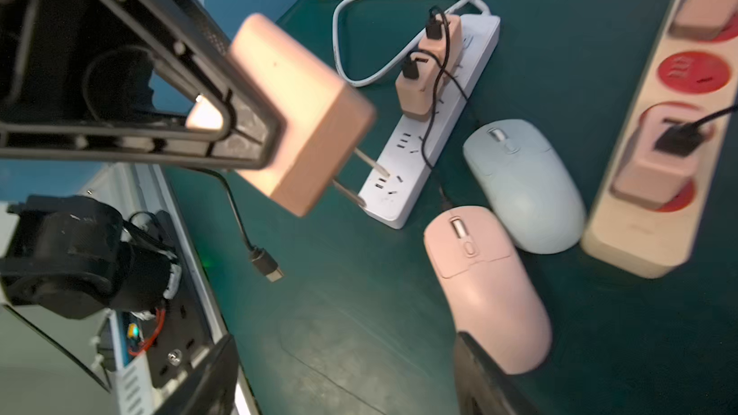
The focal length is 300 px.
Between the wireless mouse @ 513,160 and the black plug @ 681,138, which would min() with key set to pixel x return, the black plug @ 681,138 or the wireless mouse @ 513,160?

The wireless mouse

For the quickest grab of the wireless mouse @ 513,160, should the gripper parked at the left or right edge of the picture be used?

Right

With the least rotation, the arm should get the black plug @ 681,138 off the edge of the image. Should the camera yaw right or left?

Left

For which would a laser rangefinder at the camera measure a longer light flight time: the wireless mouse @ 513,160 or the black plug @ 681,138?

The wireless mouse

